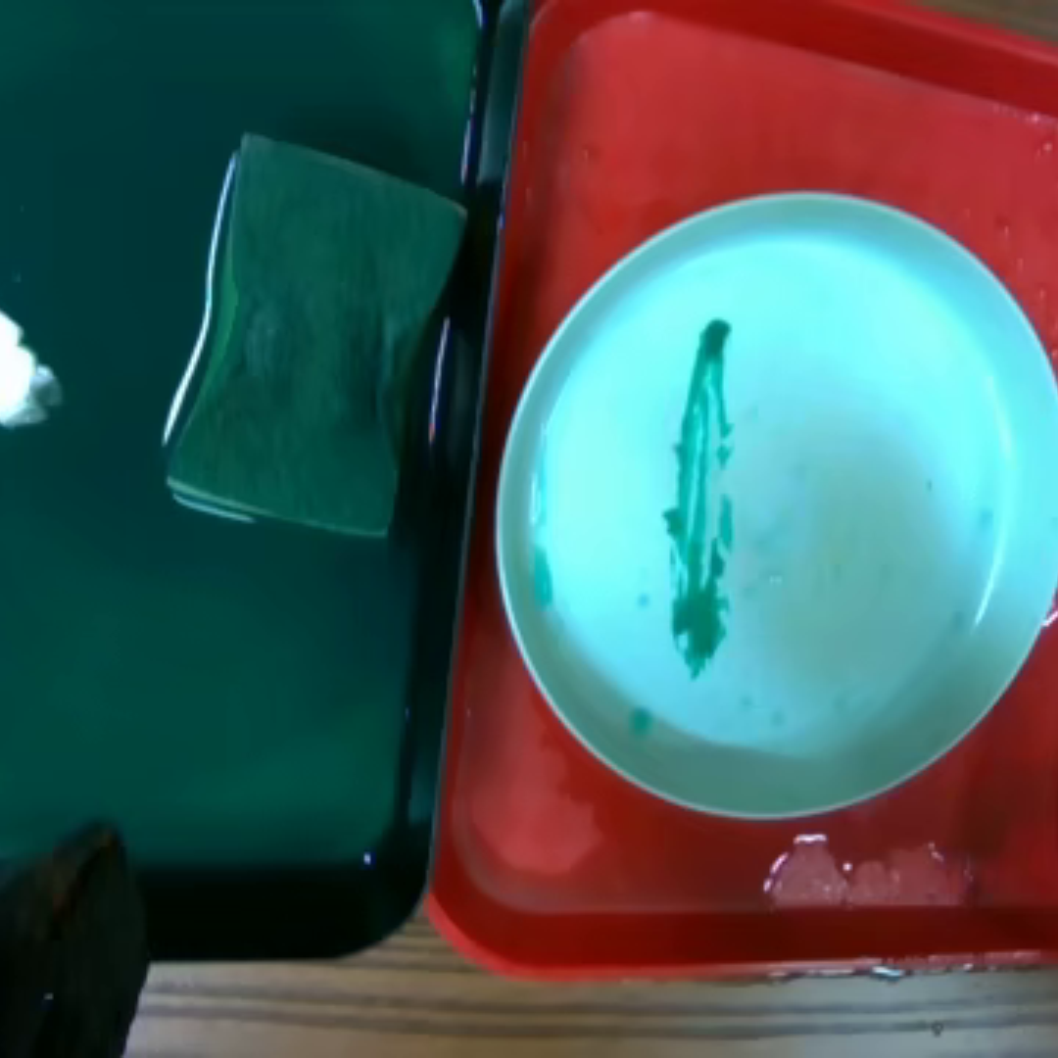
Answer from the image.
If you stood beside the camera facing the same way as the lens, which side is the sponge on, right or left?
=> Left.
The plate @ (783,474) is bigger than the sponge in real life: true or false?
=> True.
